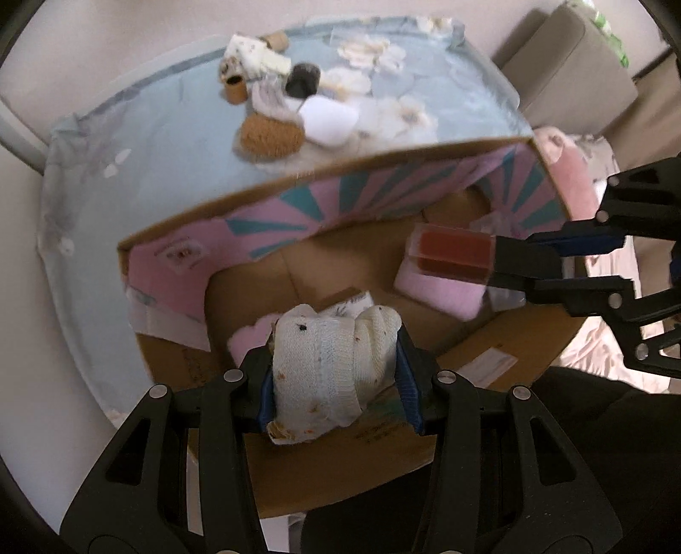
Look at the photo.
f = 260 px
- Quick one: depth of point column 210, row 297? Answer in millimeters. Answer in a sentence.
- From where the picture was taken, point column 210, row 297 is about 207 millimeters away.
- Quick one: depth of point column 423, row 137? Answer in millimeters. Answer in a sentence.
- From where the picture was taken, point column 423, row 137 is about 259 millimeters away.
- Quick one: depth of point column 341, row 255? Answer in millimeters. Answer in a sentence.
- From where the picture was taken, point column 341, row 255 is about 228 millimeters away.
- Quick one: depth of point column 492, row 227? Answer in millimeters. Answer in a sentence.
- From where the picture was taken, point column 492, row 227 is about 245 millimeters away.
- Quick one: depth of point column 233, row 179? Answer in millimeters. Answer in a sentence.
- From where the picture was taken, point column 233, row 179 is about 223 millimeters away.
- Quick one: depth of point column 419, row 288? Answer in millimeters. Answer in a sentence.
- From where the picture was taken, point column 419, row 288 is about 222 millimeters away.
